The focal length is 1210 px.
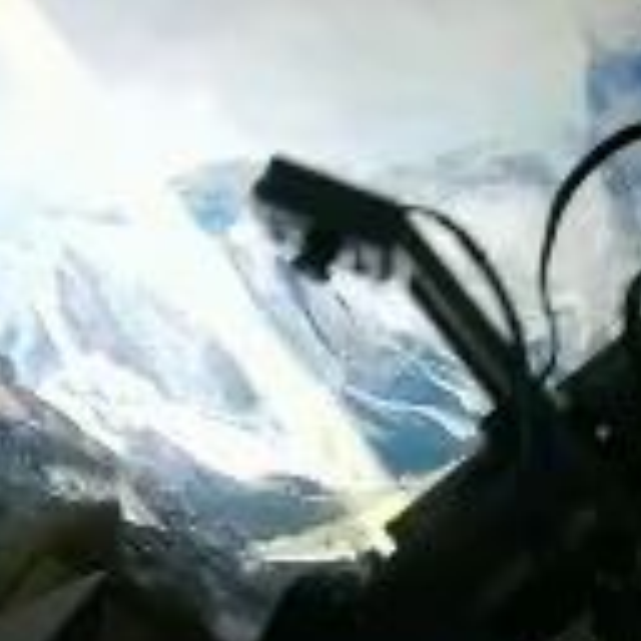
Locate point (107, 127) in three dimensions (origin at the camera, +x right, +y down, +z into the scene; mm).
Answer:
(-99, -90, 569)

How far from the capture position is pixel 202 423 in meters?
0.495

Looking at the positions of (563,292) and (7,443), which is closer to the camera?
(7,443)

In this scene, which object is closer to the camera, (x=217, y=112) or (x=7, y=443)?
(x=7, y=443)

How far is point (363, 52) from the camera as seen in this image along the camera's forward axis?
703 mm

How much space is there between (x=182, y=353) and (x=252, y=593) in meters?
0.111

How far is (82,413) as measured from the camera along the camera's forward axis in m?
0.469

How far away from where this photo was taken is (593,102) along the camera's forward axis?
0.803 m

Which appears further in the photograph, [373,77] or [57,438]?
[373,77]

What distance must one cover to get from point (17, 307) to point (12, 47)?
0.489 feet

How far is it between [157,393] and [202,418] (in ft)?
0.070

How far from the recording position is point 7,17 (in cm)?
57.9

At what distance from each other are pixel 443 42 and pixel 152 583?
43.1cm

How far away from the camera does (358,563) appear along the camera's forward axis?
1.611ft

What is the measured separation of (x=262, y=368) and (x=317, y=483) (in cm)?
5.8

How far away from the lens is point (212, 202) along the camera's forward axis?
573 millimetres

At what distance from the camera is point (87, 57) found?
1.933 ft

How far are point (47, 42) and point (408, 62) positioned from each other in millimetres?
228

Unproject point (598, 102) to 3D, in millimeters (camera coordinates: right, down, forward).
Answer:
(183, -143, 805)

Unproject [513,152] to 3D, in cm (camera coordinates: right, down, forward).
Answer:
(11.4, -9.9, 72.4)

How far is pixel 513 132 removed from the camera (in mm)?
735
